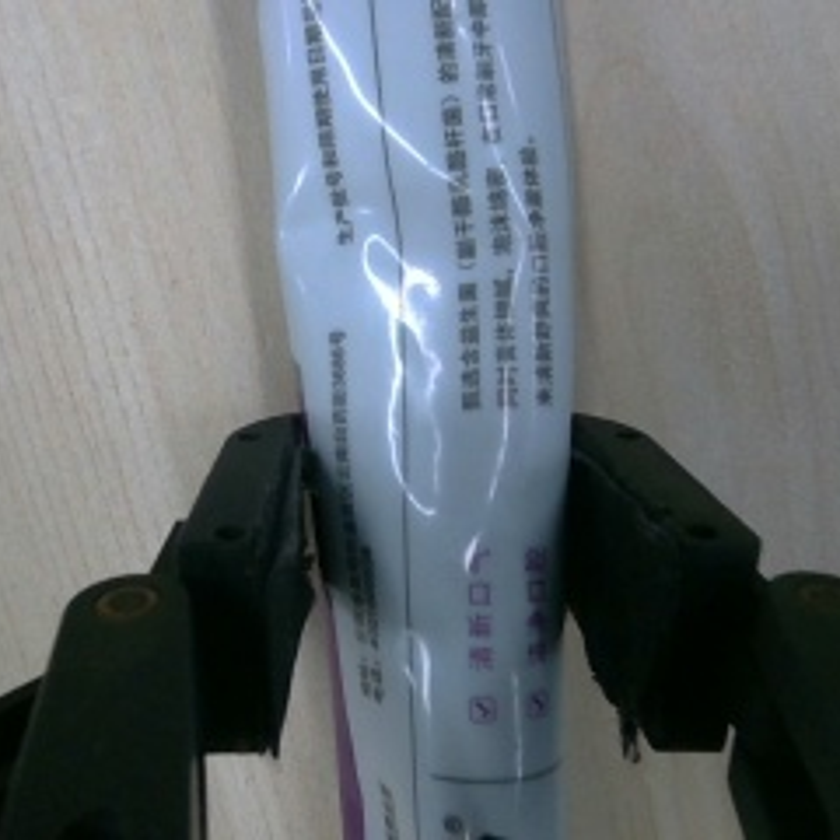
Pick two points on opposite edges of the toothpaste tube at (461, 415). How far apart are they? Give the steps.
Real span ≈ 2.8 cm
Edges: (308, 426), (567, 408)
Span in the image = √((567 − 308)² + (426 − 408)²) = 260 px
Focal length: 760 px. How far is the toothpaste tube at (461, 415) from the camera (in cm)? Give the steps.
Depth = focal length × real span ÷ span in the image = 760 × 2.8 ÷ 260 = 8.2 cm
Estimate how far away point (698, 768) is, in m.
0.115
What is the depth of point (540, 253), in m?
0.077
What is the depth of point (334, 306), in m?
0.081
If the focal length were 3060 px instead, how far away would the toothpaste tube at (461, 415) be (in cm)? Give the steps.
Depth = focal length × real span ÷ span in the image = 3060 × 2.8 ÷ 260 = 33.0 cm
